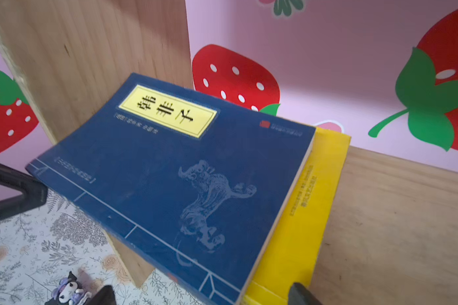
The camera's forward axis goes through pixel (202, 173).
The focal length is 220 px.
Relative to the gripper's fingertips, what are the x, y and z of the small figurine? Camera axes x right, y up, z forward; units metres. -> (-0.204, -0.122, 0.244)
